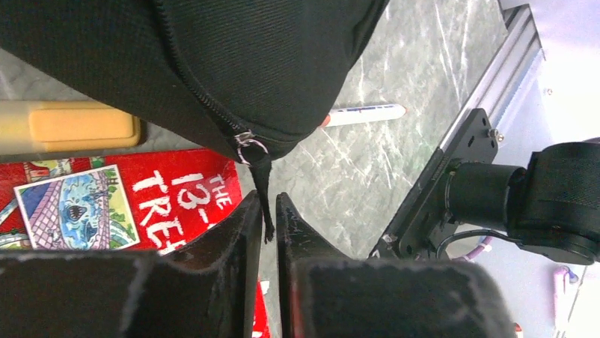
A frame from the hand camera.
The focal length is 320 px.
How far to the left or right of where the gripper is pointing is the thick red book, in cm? The left-right offset of the thick red book with respect to the end effector is 6.1 centimeters left.
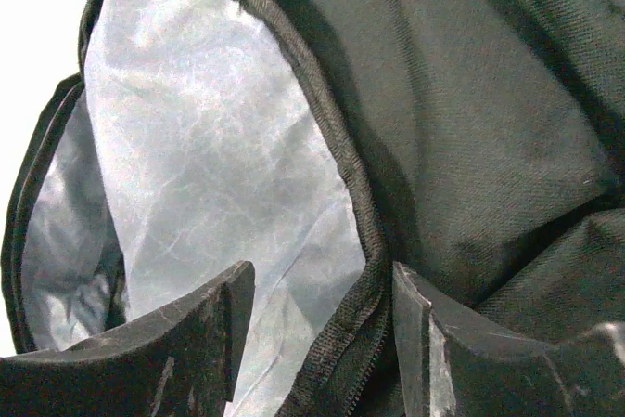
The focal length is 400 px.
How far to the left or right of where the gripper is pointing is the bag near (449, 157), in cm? The left-right offset of the bag near (449, 157) with respect to the end effector is 4.2 centimeters right.
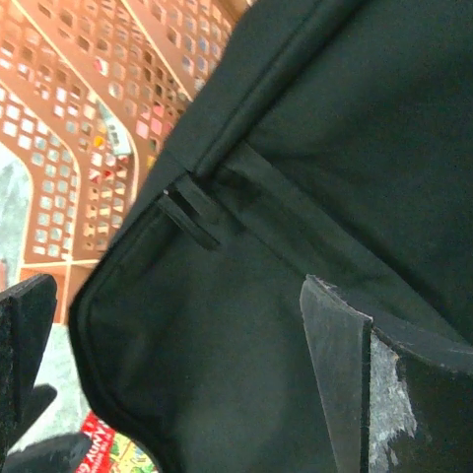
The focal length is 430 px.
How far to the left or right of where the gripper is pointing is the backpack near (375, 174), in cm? The left-right offset of the backpack with respect to the end effector is 11.0 centimeters right.
